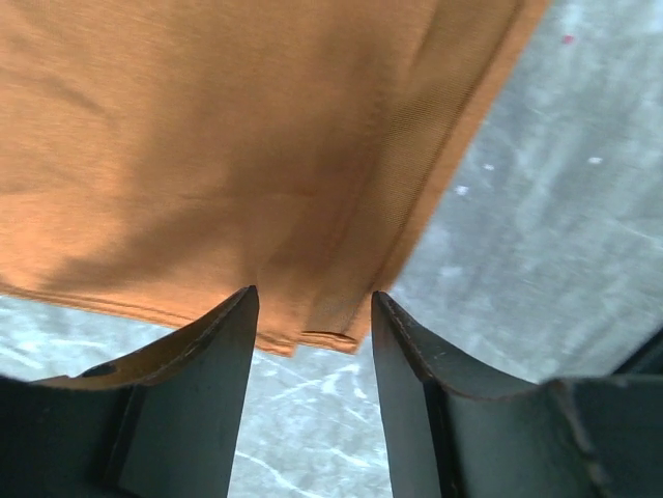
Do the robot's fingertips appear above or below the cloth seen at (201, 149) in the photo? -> Below.
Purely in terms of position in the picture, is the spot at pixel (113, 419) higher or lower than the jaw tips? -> Lower.
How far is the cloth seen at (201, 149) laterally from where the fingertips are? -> Left 35 mm.
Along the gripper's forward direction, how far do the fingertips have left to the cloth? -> 24 mm.
